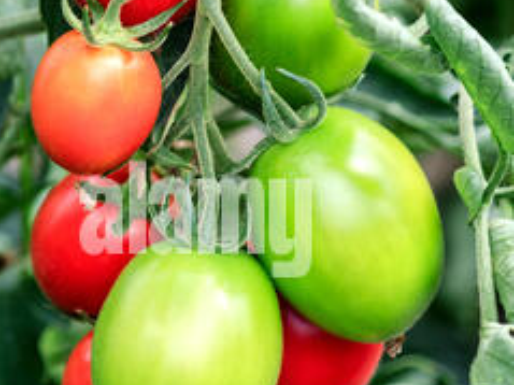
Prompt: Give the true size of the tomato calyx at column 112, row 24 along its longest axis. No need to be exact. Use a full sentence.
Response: Physically, the tomato calyx at column 112, row 24 is about 24 millimetres in length.

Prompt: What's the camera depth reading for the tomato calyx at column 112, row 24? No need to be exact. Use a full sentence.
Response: From the viewpoint of this photo, the tomato calyx at column 112, row 24 is 417 millimetres away.

